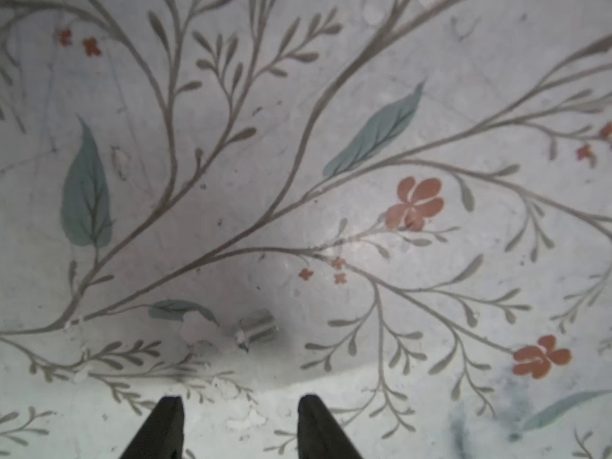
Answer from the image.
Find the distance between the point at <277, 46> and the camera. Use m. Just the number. 0.074
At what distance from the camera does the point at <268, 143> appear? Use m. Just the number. 0.081
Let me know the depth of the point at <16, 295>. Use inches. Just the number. 3.1
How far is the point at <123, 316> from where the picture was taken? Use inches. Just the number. 3.4
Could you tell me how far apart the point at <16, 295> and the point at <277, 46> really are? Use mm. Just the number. 101
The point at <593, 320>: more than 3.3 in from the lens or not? Yes
